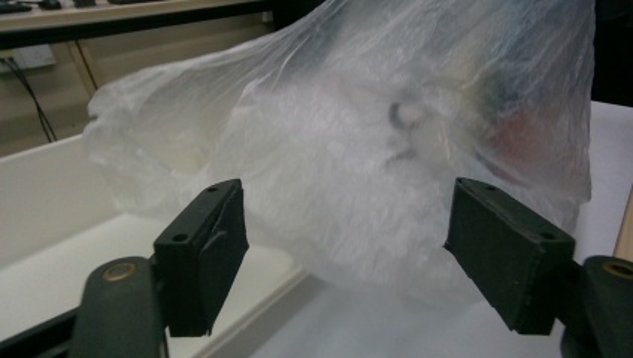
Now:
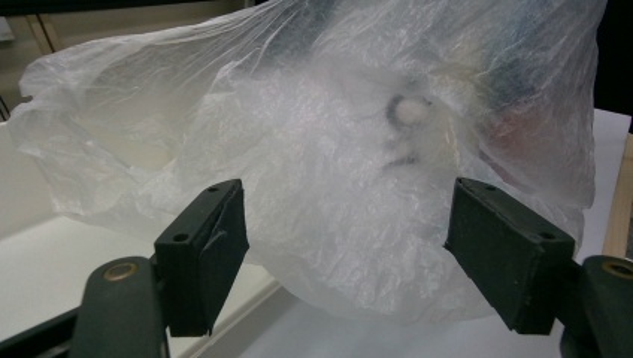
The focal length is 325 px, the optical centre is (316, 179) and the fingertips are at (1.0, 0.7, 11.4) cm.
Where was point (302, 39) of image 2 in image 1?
[315, 58]
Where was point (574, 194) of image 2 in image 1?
[568, 188]
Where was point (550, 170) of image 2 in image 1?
[540, 166]
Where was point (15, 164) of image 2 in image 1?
[86, 171]
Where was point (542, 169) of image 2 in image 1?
[532, 165]
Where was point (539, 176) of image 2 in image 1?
[531, 172]
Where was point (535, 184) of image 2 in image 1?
[527, 179]
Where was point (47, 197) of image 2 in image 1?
[109, 197]
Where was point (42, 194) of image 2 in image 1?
[106, 195]
